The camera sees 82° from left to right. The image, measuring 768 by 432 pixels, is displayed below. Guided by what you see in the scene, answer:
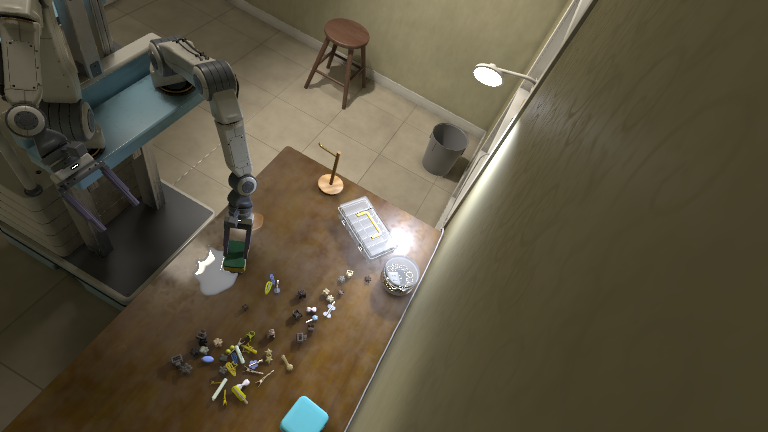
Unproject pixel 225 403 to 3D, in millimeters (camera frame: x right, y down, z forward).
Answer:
(-418, 495, 1170)

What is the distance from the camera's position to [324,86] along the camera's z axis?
314.9 centimetres

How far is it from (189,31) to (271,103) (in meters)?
0.86

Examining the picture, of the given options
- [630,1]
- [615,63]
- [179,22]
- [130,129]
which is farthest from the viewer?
[179,22]

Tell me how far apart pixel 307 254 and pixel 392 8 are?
2.06 meters

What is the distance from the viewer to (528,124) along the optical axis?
106.6 cm

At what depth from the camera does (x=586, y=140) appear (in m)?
0.48

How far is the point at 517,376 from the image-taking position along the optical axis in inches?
12.41

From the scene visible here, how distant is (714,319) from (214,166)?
260.3cm

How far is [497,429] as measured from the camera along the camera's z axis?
11.78 inches

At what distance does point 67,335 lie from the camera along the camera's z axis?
183.7 cm

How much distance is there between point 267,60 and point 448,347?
3012mm

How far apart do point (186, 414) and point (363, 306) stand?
0.57 metres

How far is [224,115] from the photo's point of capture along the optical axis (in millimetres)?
1138

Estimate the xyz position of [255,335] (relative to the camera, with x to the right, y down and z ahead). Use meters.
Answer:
(-0.374, 0.348, 1.291)

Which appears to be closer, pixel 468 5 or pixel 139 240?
pixel 139 240

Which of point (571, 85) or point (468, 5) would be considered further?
point (468, 5)

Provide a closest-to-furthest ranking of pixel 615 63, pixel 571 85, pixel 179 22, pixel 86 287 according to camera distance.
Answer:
pixel 615 63
pixel 571 85
pixel 86 287
pixel 179 22

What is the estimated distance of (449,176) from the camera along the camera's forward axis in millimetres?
2954

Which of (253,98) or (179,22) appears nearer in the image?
(253,98)

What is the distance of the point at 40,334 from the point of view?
71.42 inches

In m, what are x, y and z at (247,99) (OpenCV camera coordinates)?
(-0.887, -0.757, 2.880)

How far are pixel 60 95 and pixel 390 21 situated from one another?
7.502 ft
